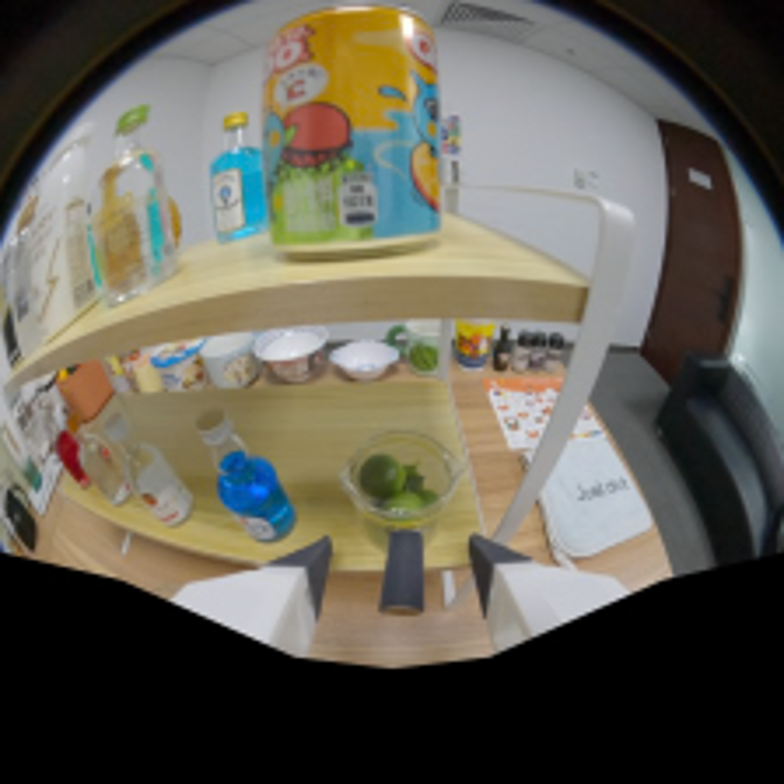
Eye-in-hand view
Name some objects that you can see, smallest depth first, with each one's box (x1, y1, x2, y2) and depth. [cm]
clear glass bottle: [210, 112, 270, 242]; 12.9 cm
clear glass bottle: [105, 413, 192, 525]; 14.8 cm
clear glass bottle: [196, 410, 298, 542]; 14.9 cm
white cloth bag: [539, 438, 651, 567]; 33.3 cm
yellow container: [455, 318, 497, 371]; 55.2 cm
glass pot with handle: [385, 318, 441, 378]; 55.4 cm
white bowl: [256, 326, 329, 382]; 57.0 cm
small dark spice bottle: [494, 326, 511, 371]; 58.8 cm
clear glass bottle: [511, 329, 532, 371]; 59.1 cm
white bowl: [329, 340, 399, 382]; 62.3 cm

